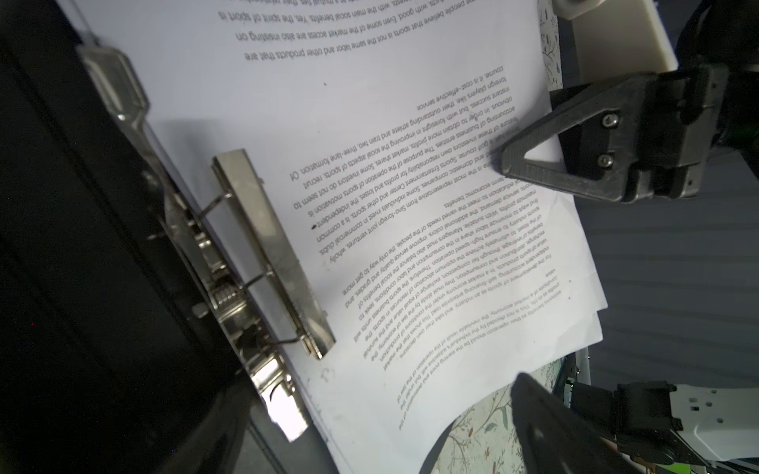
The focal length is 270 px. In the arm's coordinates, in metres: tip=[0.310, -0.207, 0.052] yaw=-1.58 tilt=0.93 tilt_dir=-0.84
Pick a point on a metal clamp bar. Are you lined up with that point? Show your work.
Metal clamp bar: pixel (271, 246)
Where the gripper would land, going straight down: (323, 366)
Error right in the image ≈ -0.033 m
Error up in the image ≈ 0.047 m
Image right, in the arm's axes = (cos(yaw), sin(yaw)) = (cos(-1.58), sin(-1.58)) = (-0.009, -1.000)
Image up, in the arm's axes = (-sin(yaw), cos(yaw)) = (1.000, -0.009)
Move = error right · image right + error up · image up = -0.033 · (-0.009, -1.000) + 0.047 · (1.000, -0.009) = (0.047, 0.033) m
Target = tip + move = (0.310, -0.207) + (0.047, 0.033) = (0.357, -0.174) m
Distance to move = √(0.047² + 0.033²) = 0.057 m
Lined up (within 0.02 m)? 0.057 ≥ 0.02, so no
